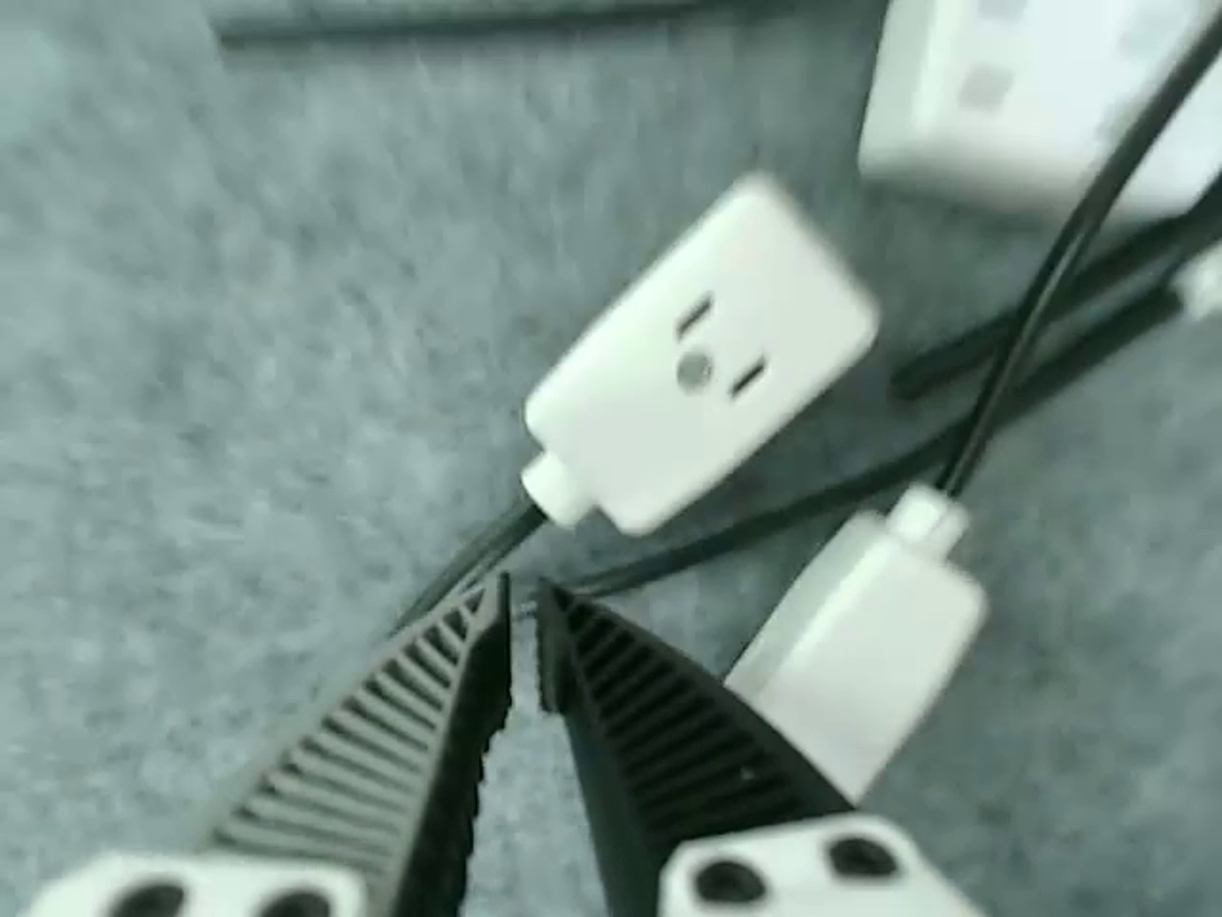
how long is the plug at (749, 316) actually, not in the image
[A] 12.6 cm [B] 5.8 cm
[B]
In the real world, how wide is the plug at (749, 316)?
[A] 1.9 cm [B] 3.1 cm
[B]
